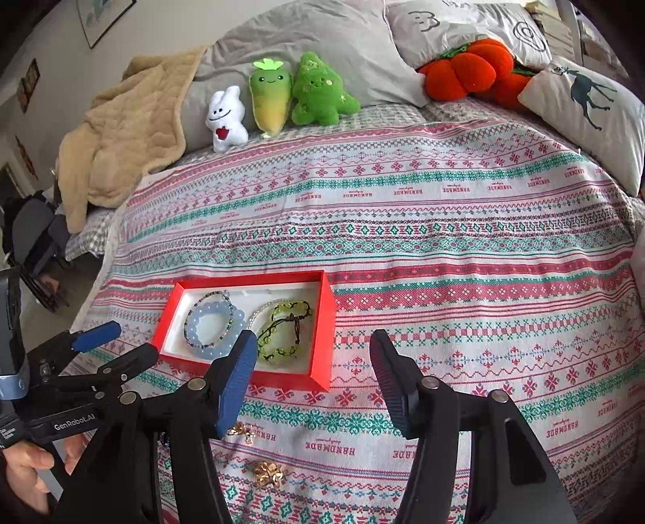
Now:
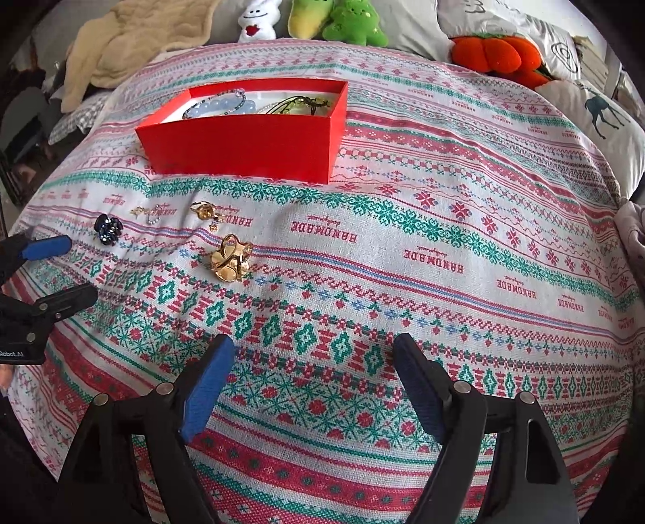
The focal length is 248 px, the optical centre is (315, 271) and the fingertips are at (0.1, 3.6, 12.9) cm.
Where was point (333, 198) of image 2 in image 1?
[332, 422]
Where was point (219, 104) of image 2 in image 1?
[211, 309]
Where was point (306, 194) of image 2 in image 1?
[310, 418]
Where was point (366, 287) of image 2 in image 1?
[365, 482]
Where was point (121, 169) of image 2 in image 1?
[151, 370]
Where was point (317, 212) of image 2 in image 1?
[321, 436]
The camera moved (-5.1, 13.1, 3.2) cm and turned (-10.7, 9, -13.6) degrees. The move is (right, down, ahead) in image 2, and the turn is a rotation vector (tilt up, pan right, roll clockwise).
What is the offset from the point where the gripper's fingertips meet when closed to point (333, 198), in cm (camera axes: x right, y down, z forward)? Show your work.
Same point in image 1: (332, 422)
Lens distortion: too large to triangulate
Estimated depth ~ 15.7 cm
Right of the camera ~ 1.1 cm
Down from the camera ~ -4.8 cm
From the fingertips = (right, down, depth) - fingertips = (1.1, -4.8, 15.7) - (0.1, 3.6, 12.9) = (1.0, -8.4, 2.8) cm
Between the fingers? no
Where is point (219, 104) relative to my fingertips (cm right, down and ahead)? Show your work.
Same point in image 1: (211, 309)
Lens distortion: too large to triangulate
Estimated depth ~ 19.3 cm
Right of the camera ~ -9.7 cm
Down from the camera ~ -16.8 cm
From the fingertips = (right, down, depth) - fingertips = (-9.7, -16.8, 19.3) - (0.1, 3.6, 12.9) = (-9.8, -20.4, 6.4) cm
Between the fingers? no
